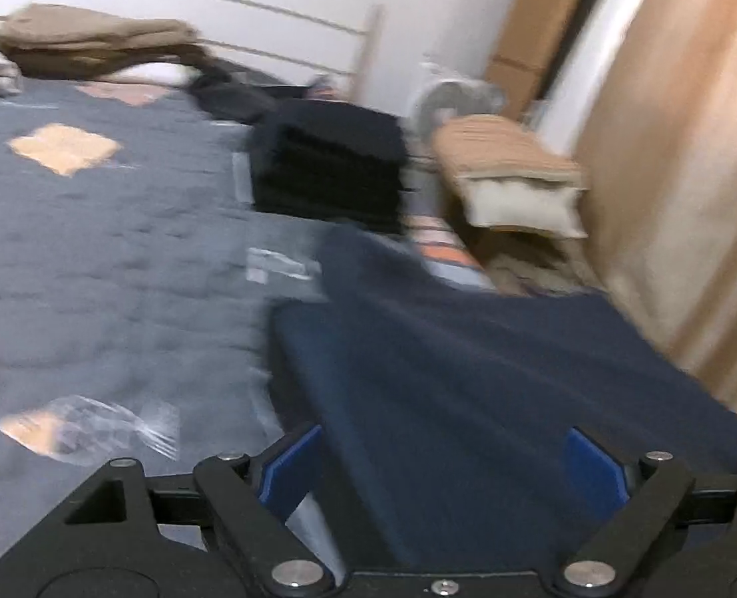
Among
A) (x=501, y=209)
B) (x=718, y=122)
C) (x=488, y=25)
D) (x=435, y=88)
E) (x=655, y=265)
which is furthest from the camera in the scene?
(x=488, y=25)

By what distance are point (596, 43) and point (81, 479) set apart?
5.737ft

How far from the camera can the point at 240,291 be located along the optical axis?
1.641 ft

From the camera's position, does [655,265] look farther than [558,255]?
No

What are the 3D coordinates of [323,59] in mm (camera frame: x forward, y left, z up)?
(1620, 184, 841)

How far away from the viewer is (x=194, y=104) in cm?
115.9

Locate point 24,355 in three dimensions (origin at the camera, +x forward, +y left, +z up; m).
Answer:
(0.326, 0.277, -0.041)

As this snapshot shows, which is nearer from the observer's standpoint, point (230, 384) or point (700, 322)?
point (230, 384)

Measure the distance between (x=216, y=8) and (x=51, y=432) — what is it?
156.4 cm

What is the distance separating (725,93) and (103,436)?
1.322 m

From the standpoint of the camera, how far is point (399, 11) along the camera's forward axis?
1.639m

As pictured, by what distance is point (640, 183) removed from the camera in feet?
3.843

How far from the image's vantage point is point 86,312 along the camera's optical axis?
15.49 inches

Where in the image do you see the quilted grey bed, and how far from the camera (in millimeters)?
[99,284], 434 millimeters

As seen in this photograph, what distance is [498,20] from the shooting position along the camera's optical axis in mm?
1766

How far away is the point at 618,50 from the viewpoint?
128.3 centimetres

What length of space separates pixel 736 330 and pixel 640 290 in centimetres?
31.1

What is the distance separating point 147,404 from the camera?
33.0 cm
